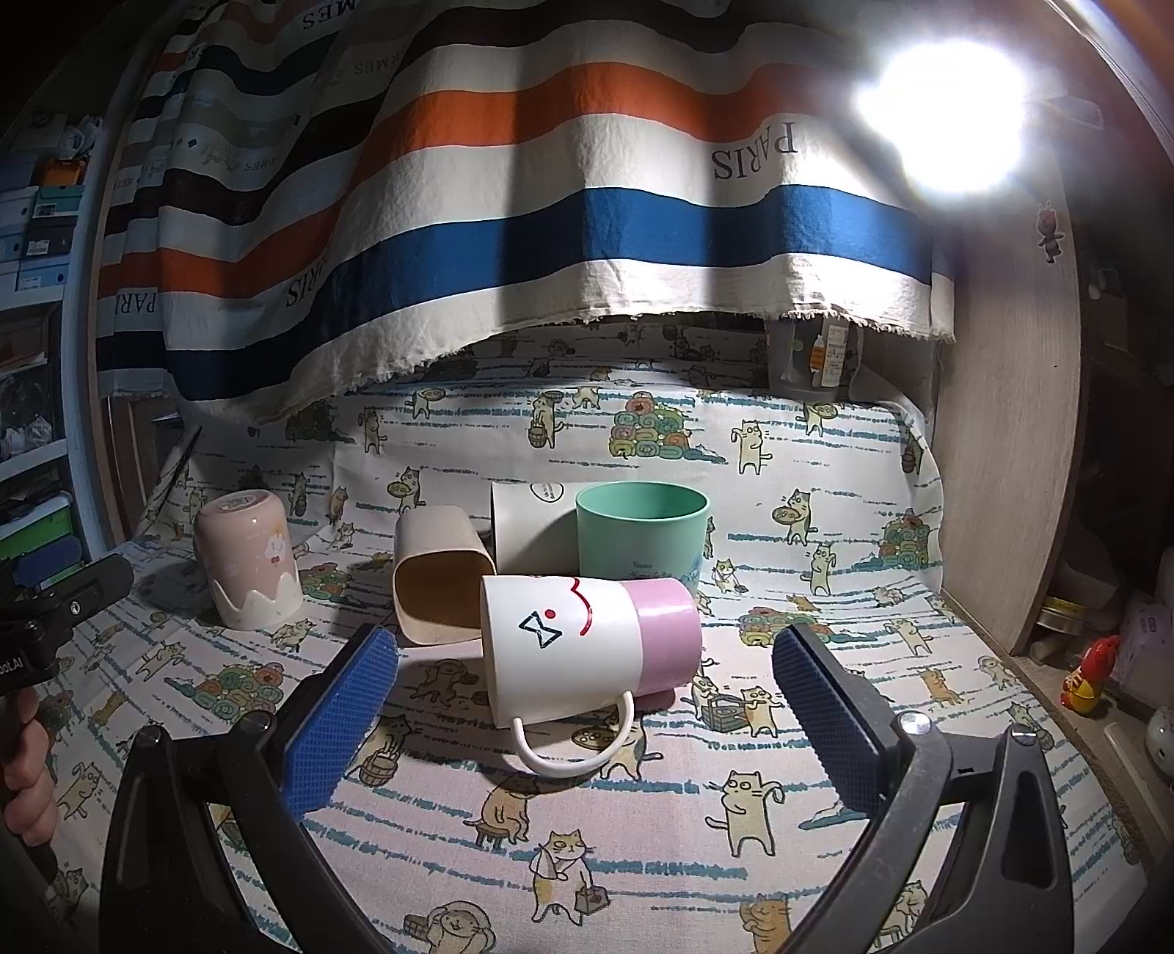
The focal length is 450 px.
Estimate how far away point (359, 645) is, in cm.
9.3
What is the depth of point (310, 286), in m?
0.378
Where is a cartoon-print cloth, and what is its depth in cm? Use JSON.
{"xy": [711, 833], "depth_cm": 14.9}
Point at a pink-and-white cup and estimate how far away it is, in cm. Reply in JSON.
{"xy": [569, 643], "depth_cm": 19.3}
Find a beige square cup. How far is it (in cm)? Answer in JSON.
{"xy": [446, 614], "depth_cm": 31.1}
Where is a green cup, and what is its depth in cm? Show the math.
Position in the image: (637, 528)
Edges: (577, 523), (704, 541)
Size in pixels = √((704 − 577)² + (541 − 523)²) = 128 px
Real size ≈ 8.3 cm
Depth = focal length × real size / size in pixels = 450 × 8.3 / 128 = 29.2 cm
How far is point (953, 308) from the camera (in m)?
0.284
